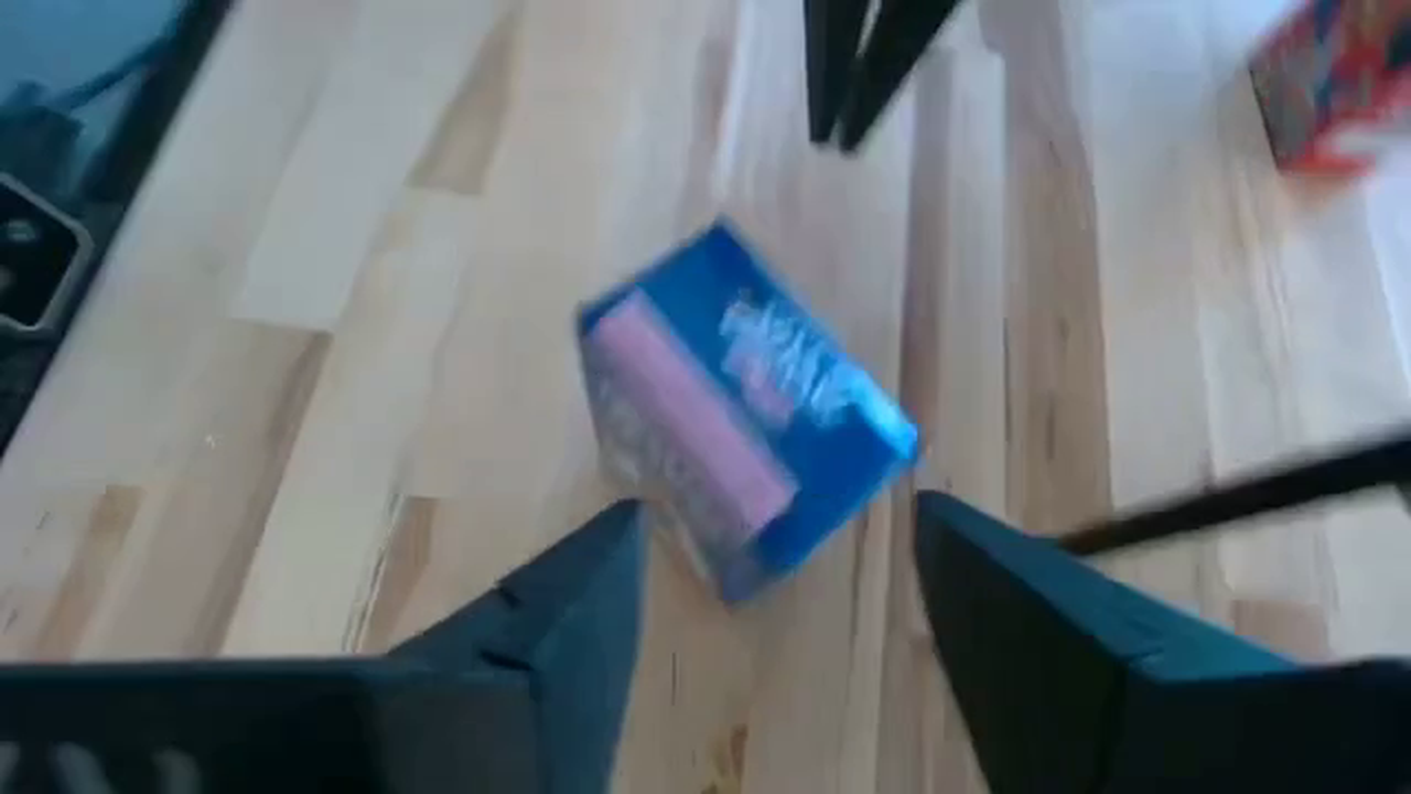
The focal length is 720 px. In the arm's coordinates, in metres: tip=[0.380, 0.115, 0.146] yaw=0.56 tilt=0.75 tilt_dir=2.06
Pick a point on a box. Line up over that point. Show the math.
Box: at (757, 437)
Spot straight below the gripper: (761, 555)
Offset right in the image ≈ -0.001 m
Offset up in the image ≈ 0.023 m
Image right, in the arm's axes = (cos(yaw), sin(yaw)) = (cos(0.56), sin(0.56)) = (0.847, 0.531)
Image up, in the arm's axes = (-sin(yaw), cos(yaw)) = (-0.531, 0.847)
Move = offset right × image right + offset up × image up = -0.001 × (0.847, 0.531) + 0.023 × (-0.531, 0.847) = (-0.013, 0.019) m
Target = tip + move = (0.380, 0.115) + (-0.013, 0.019) = (0.367, 0.134) m
Length of the move = √((-0.013)² + 0.019²) = 0.023 m
Lined up to begin with (within 0.02 m)? 0.023 ≥ 0.02, so no
